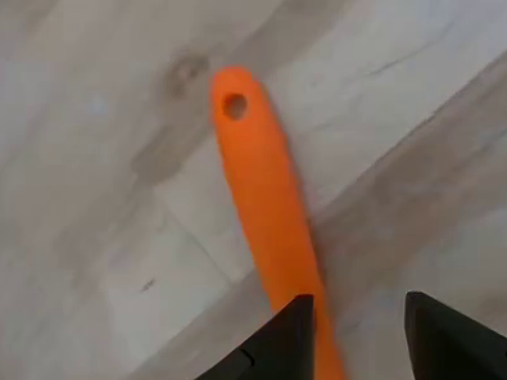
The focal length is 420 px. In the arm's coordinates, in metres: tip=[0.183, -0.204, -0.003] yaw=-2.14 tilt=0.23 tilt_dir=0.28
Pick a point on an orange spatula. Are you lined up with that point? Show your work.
Orange spatula: pixel (268, 204)
Spot straight below the gripper: (358, 293)
Error right in the picture ≈ -0.024 m
Error up in the picture ≈ 0.026 m
Picture right, in the arm's axes = (cos(yaw), sin(yaw)) = (cos(-2.14), sin(-2.14)) = (-0.539, -0.842)
Picture up, in the arm's axes = (-sin(yaw), cos(yaw)) = (0.842, -0.539)
Move = error right × picture right + error up × picture up = -0.024 × (-0.539, -0.842) + 0.026 × (0.842, -0.539) = (0.035, 0.006) m
Goal = tip + move = (0.183, -0.204) + (0.035, 0.006) = (0.218, -0.198) m
Distance to move = √(0.035² + 0.006²) = 0.036 m
Lined up (within 0.02 m)? 0.036 ≥ 0.02, so no
